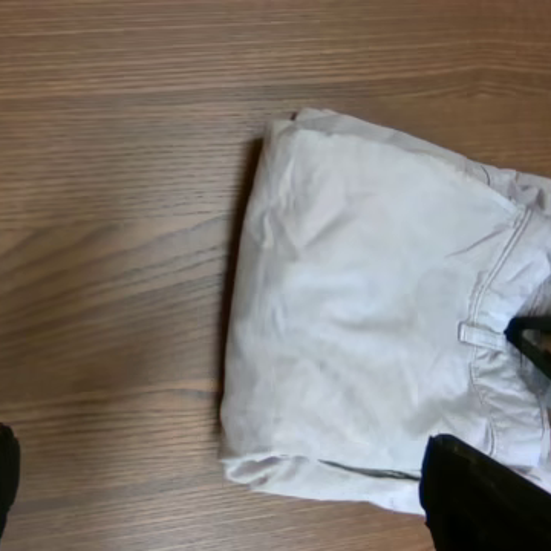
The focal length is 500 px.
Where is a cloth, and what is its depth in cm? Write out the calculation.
Location: (410, 244)
Edges: (371, 502), (436, 148)
Span in the image = √((436 - 371)² + (502 - 148)²) = 360 px
True span ≈ 25.8 cm
Distance from the camera = focal length × true span / span in the image = 500 × 25.8 / 360 = 35.8 cm
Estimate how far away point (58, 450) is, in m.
0.36
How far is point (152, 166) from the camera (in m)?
0.36
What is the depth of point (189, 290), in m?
0.37
